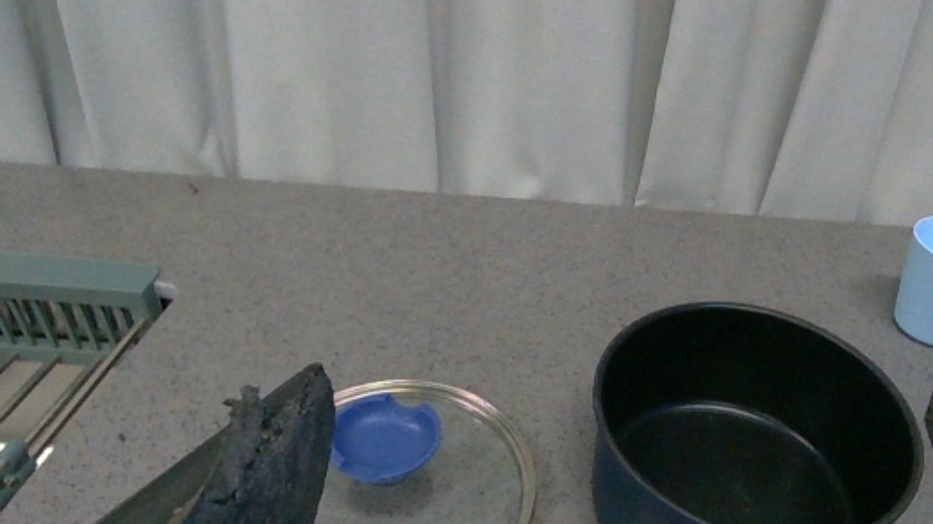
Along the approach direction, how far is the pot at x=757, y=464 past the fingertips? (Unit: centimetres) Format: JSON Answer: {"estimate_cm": 23.6}
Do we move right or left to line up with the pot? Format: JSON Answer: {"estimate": "right"}
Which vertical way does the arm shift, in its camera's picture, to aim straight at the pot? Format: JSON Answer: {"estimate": "down"}
